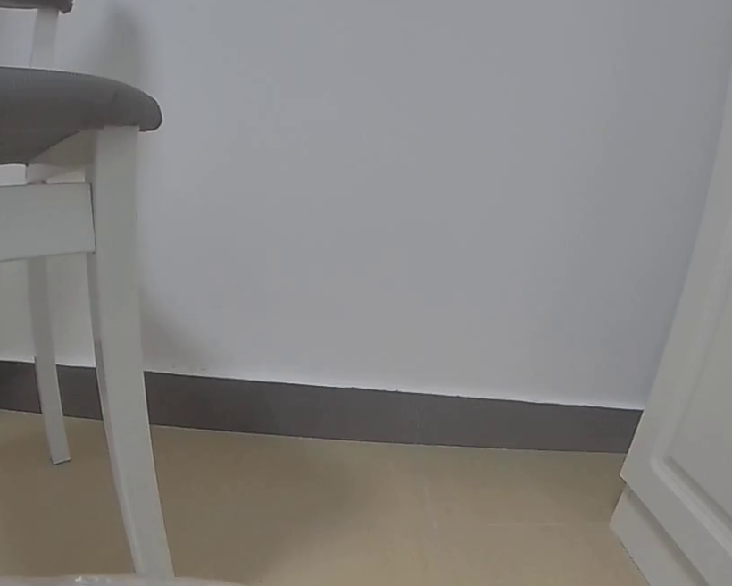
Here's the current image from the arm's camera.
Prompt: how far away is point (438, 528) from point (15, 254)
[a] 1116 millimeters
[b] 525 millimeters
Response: b

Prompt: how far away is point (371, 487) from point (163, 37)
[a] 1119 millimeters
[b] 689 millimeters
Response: b

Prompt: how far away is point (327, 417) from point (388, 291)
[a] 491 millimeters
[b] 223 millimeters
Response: b

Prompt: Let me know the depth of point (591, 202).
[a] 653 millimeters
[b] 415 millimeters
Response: a

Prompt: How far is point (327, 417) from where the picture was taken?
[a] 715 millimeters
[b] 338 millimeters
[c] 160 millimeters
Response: a

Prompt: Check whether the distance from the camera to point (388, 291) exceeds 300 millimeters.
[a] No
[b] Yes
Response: b

